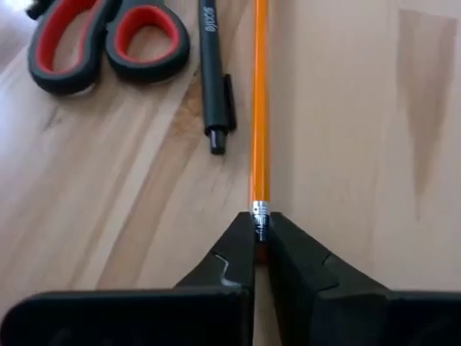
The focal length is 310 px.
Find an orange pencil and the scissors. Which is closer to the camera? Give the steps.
Orange pencil: at (259, 142), depth ~ 11.6 cm
Scissors: at (118, 17), depth ~ 14.0 cm
Comparison: 11.6 < 14.0
Closer: orange pencil
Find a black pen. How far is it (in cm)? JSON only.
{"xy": [219, 105], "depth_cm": 12.1}
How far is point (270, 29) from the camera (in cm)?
15.6
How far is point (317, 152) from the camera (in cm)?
12.5
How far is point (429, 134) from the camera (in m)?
0.13
